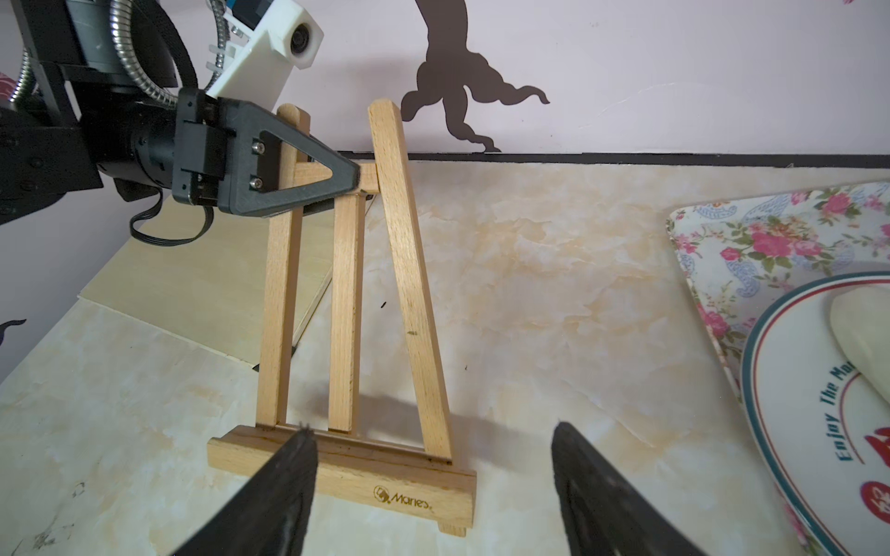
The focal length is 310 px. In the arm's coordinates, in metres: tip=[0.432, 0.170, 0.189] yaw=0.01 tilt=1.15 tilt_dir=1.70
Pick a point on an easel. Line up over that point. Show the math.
Easel: pixel (406, 479)
Spot straight below the gripper: (497, 497)
Error right in the image ≈ -0.047 m
Error up in the image ≈ 0.003 m
Image right, in the arm's axes = (cos(yaw), sin(yaw)) = (cos(0.01), sin(0.01)) = (1.000, 0.010)
Image up, in the arm's axes = (-sin(yaw), cos(yaw)) = (-0.010, 1.000)
Move = error right × image right + error up × image up = -0.047 × (1.000, 0.010) + 0.003 × (-0.010, 1.000) = (-0.047, 0.003) m
Goal = tip + move = (0.432, 0.170) + (-0.047, 0.003) = (0.385, 0.173) m
Distance to move = √((-0.047)² + 0.003²) = 0.047 m
Already lined up (within 0.02 m)? 0.047 ≥ 0.02, so no
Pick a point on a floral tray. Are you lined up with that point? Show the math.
Floral tray: pixel (758, 246)
Spot straight below the gripper: (497, 497)
Error right in the image ≈ 0.245 m
Error up in the image ≈ 0.164 m
Image right, in the arm's axes = (cos(yaw), sin(yaw)) = (cos(0.01), sin(0.01)) = (1.000, 0.010)
Image up, in the arm's axes = (-sin(yaw), cos(yaw)) = (-0.010, 1.000)
Move = error right × image right + error up × image up = 0.245 × (1.000, 0.010) + 0.164 × (-0.010, 1.000) = (0.243, 0.166) m
Goal = tip + move = (0.432, 0.170) + (0.243, 0.166) = (0.675, 0.336) m
Distance to move = √(0.243² + 0.166²) = 0.294 m
Lined up (within 0.02 m)? 0.294 ≥ 0.02, so no
